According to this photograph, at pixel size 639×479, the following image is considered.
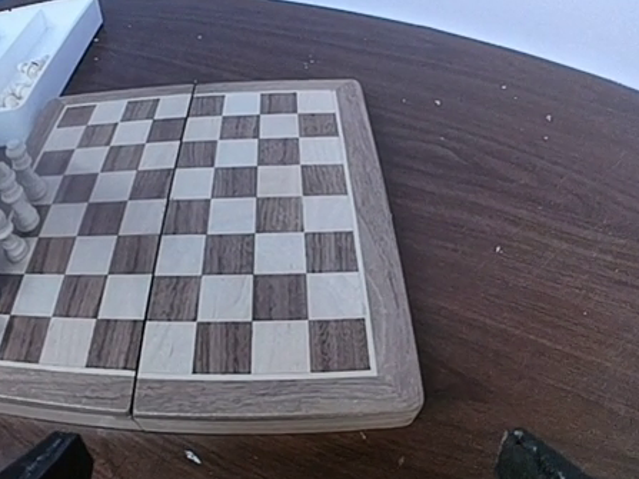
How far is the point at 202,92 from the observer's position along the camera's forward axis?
1.283ft

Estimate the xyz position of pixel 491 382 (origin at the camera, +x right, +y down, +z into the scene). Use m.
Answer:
(0.098, 0.082, 0.259)

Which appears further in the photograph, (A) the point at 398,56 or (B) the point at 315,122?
(A) the point at 398,56

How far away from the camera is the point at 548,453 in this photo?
82 mm

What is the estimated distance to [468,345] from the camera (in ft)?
0.90

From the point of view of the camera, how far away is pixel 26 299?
0.25 m

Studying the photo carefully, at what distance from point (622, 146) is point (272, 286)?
0.37 m

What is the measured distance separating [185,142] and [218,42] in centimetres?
21.5

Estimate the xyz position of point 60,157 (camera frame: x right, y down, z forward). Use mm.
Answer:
(-200, -62, 336)

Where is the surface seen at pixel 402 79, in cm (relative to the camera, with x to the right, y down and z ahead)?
(8.3, -15.6, 45.5)

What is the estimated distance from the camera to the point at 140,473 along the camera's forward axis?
0.718 ft

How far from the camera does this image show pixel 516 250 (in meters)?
0.32

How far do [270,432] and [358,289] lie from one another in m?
0.09

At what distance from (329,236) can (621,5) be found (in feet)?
1.52

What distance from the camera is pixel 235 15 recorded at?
0.55 metres

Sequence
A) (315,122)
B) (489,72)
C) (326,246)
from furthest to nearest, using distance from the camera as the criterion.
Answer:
1. (489,72)
2. (315,122)
3. (326,246)

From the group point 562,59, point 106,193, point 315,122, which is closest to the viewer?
point 106,193

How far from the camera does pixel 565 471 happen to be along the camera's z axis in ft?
0.24

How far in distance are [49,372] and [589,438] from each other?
0.986 ft

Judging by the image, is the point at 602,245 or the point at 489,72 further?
the point at 489,72

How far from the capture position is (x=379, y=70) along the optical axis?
0.47m

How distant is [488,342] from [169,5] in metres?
0.57

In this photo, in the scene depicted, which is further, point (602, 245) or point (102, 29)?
point (102, 29)
